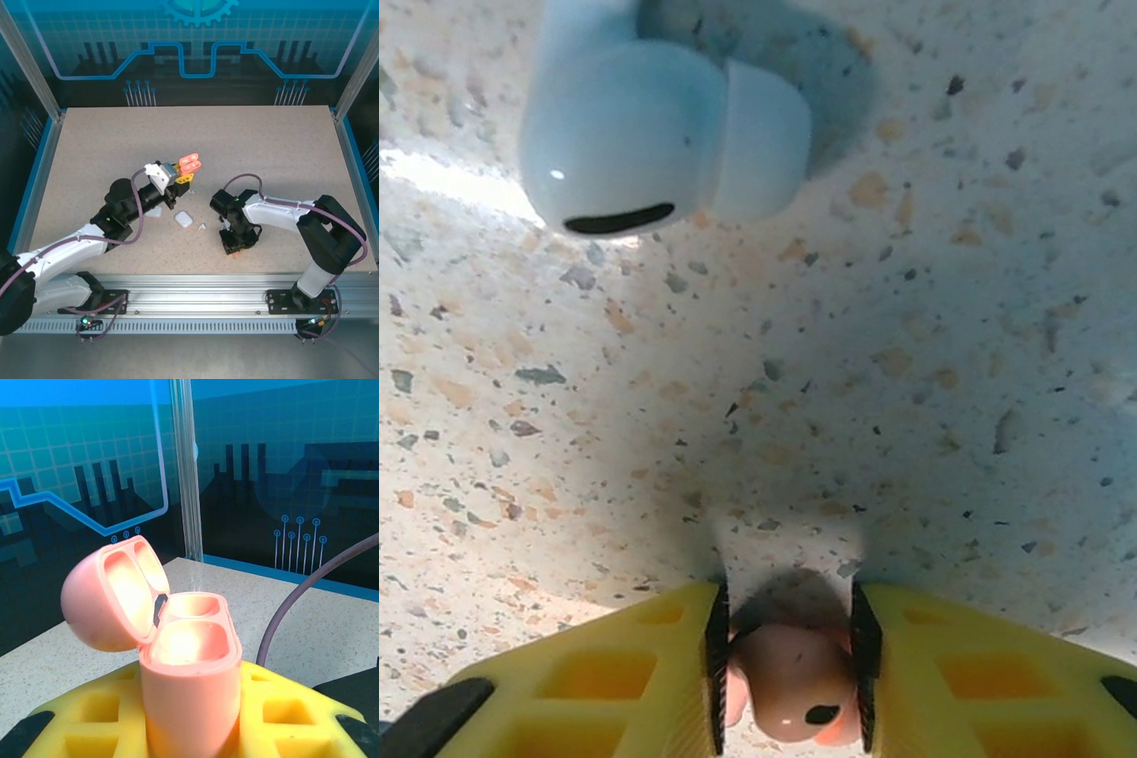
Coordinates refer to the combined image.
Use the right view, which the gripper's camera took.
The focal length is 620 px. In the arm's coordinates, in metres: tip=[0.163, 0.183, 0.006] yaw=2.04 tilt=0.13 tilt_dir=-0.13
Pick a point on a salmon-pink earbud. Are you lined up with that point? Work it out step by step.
Salmon-pink earbud: at (796, 691)
Where the gripper would land: (792, 614)
Offset right in the picture ≈ 0.001 m
Offset up in the picture ≈ -0.002 m
Picture right, in the arm's axes = (cos(yaw), sin(yaw)) = (cos(2.04), sin(2.04)) = (-0.452, 0.892)
Picture up, in the arm's axes = (-sin(yaw), cos(yaw)) = (-0.892, -0.452)
Move = offset right × picture right + offset up × picture up = 0.001 × (-0.452, 0.892) + (-0.002) × (-0.892, -0.452) = (0.001, 0.002) m
Goal = tip + move = (0.163, 0.183) + (0.001, 0.002) = (0.164, 0.185) m
Length of the move = √(0.001² + 0.002²) = 0.002 m
Lined up (within 0.02 m)? 0.002 < 0.02, so yes
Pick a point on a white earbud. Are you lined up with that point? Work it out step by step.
White earbud: at (662, 134)
Where the gripper would land: (792, 614)
Offset right in the picture ≈ -0.008 m
Offset up in the picture ≈ 0.070 m
Picture right, in the arm's axes = (cos(yaw), sin(yaw)) = (cos(2.04), sin(2.04)) = (-0.452, 0.892)
Picture up, in the arm's axes = (-sin(yaw), cos(yaw)) = (-0.892, -0.452)
Move = offset right × picture right + offset up × picture up = -0.008 × (-0.452, 0.892) + 0.070 × (-0.892, -0.452) = (-0.059, -0.039) m
Goal = tip + move = (0.163, 0.183) + (-0.059, -0.039) = (0.104, 0.144) m
Length of the move = √((-0.059)² + (-0.039)²) = 0.071 m
Lined up (within 0.02 m)? 0.071 ≥ 0.02, so no
